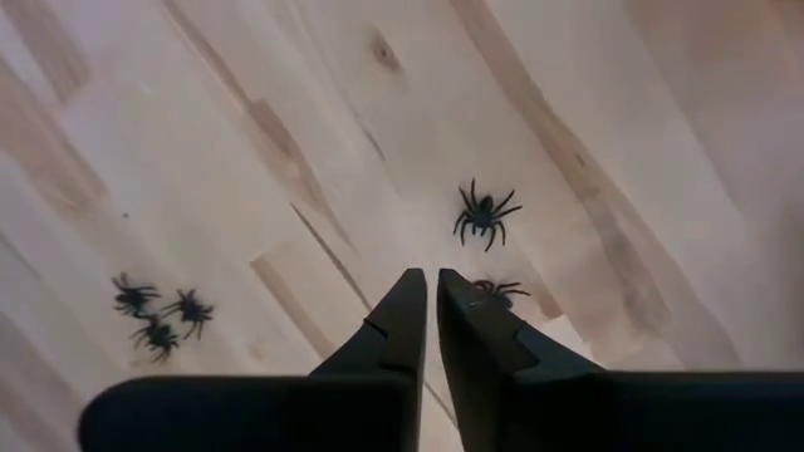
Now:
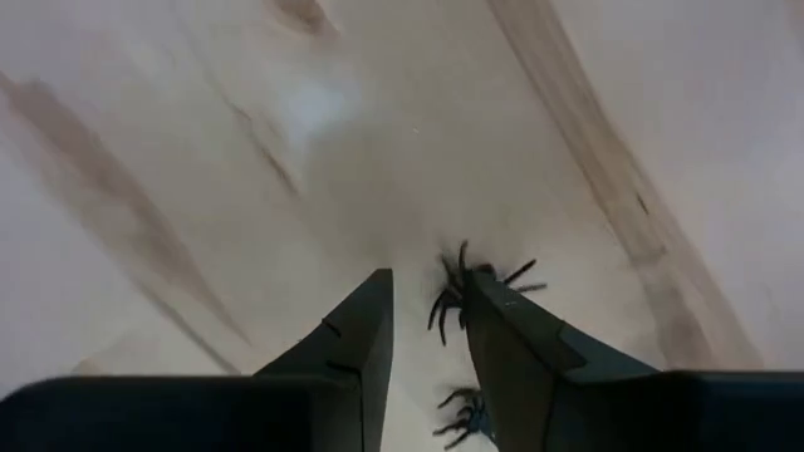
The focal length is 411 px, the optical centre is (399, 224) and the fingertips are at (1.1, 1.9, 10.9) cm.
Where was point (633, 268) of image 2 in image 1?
[579, 201]
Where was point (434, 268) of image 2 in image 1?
[456, 195]
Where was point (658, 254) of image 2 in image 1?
[595, 192]
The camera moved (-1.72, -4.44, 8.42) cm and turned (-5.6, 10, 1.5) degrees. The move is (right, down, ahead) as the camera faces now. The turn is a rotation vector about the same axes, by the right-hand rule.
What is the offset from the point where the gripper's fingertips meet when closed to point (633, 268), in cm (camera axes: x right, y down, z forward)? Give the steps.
Same point in image 1: (579, 201)
Lens distortion: small
Corrected for the turn = (579, 201) rotated by (5.6, -10, -1.5) degrees = (499, 159)
Shift in x = 499 − 633 = -134 px
Pixels from centre = 499 − 399 = 100 px
Depth = (focal length × move right − pixels from centre × move ahead) / shift = (411 × (-1.72) − 100 × 8.42) / (-134) = (-706.92 − 842) / (-134) = -1548.92 / (-134) = 11.6 cm
Right of the camera = (x − centre x) × depth / focal length = (633 − 399) × 11.6 / 411 = 6.6 cm
Down from the camera = (y − centre y) × depth / focal length = (268 − 224) × 11.6 / 411 = 1.2 cm
Offset = (right, down, depth) − fingertips = (6.6, 1.2, 11.6) − (1.1, 1.9, 10.9) = (5.5, -0.7, 0.7) cm
Between the fingers? no
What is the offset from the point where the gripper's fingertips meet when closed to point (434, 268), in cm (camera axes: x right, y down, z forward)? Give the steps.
Same point in image 1: (456, 195)
Lens distortion: small
Corrected for the turn = (456, 195) rotated by (5.6, -10, -1.5) degrees = (383, 154)
Shift in y = 154 − 268 = -114 px
Pixels from centre = 154 − 224 = -70 px
Depth = (focal length × move down − pixels from centre × move ahead) / shift = (411 × (-4.44) − (-70) × 8.42) / (-114) = (-1824.84 − (-589.4)) / (-114) = -1235.44 / (-114) = 10.8 cm
Right of the camera = (x − centre x) × depth / focal length = (434 − 399) × 10.8 / 411 = 0.9 cm
Down from the camera = (y − centre y) × depth / focal length = (268 − 224) × 10.8 / 411 = 1.2 cm
Offset = (right, down, depth) − fingertips = (0.9, 1.2, 10.8) − (1.1, 1.9, 10.9) = (-0.2, -0.7, -0.1) cm
Between the fingers? yes
